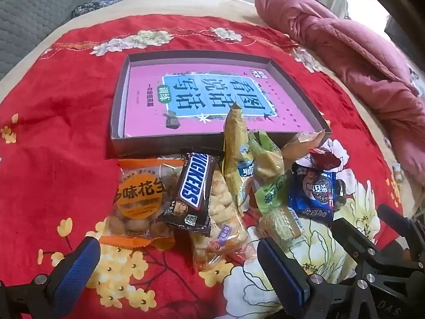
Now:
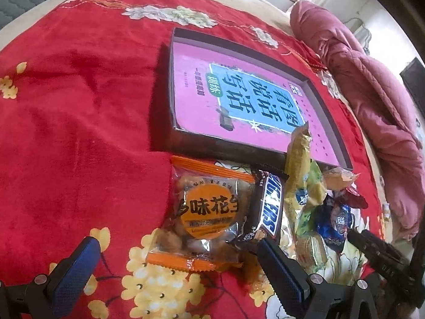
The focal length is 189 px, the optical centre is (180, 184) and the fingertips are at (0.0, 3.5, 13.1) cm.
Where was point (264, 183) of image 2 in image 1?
[189, 162]
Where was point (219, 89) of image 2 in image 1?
[169, 96]
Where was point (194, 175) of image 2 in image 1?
[130, 170]
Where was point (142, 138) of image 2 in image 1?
[99, 152]
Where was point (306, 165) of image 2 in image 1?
[241, 136]
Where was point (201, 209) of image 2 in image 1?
[130, 194]
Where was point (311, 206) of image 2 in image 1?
[268, 178]
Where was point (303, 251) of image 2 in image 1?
[265, 226]
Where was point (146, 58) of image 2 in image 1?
[105, 89]
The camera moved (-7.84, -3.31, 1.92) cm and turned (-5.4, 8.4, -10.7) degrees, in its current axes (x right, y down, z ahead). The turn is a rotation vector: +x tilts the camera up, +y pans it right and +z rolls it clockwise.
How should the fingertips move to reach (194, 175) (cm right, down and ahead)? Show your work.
Same point in image 1: (130, 170)
Lens distortion: small
With the camera's turn undone = (130, 170) rotated by (5.4, -8.4, 10.7) degrees = (104, 138)
Disparity in x = 104 - 194 = -90 px
Pixels from centre = 104 - 180 = -76 px
Depth = (focal length * move right - pixels from centre * move ahead) / disparity = (189 * (-7.84) - (-76) * 1.92) / (-90) = (-1481.76 - (-145.92)) / (-90) = -1335.84 / (-90) = 14.8 cm
Right of the camera = (x - centre x) * depth / focal length = (194 - 180) * 14.8 / 189 = 1.1 cm
Down from the camera = (y - centre y) * depth / focal length = (175 - 184) * 14.8 / 189 = -0.7 cm
From the fingertips = (right, down, depth) - fingertips = (1.1, -0.7, 14.8) - (0.0, 3.5, 13.1) = (1.1, -4.2, 1.7) cm
Between the fingers? no
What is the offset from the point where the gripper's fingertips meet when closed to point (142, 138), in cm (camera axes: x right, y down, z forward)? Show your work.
Same point in image 1: (99, 152)
Lens distortion: too large to triangulate
Estimated depth: about 16.5 cm
Right of the camera: about -3.4 cm
Down from the camera: about -4.2 cm
From the fingertips = (right, down, depth) - fingertips = (-3.4, -4.2, 16.5) - (0.0, 3.5, 13.1) = (-3.4, -7.7, 3.4) cm
Between the fingers? no
